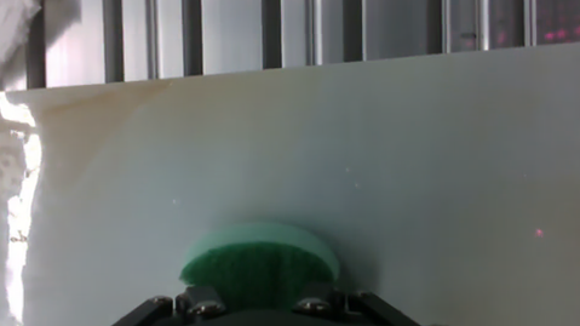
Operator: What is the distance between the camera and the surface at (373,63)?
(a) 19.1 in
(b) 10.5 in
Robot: (b)
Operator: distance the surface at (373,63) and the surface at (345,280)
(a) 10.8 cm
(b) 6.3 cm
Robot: (a)
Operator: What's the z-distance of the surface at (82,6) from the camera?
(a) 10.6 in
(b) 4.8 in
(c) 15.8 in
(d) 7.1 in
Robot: (a)
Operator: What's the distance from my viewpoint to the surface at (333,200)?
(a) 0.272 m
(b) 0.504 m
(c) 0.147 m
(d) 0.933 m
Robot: (a)
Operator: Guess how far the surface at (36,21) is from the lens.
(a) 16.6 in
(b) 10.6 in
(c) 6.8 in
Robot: (b)
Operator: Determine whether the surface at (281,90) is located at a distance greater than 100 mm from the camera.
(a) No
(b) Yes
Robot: (b)
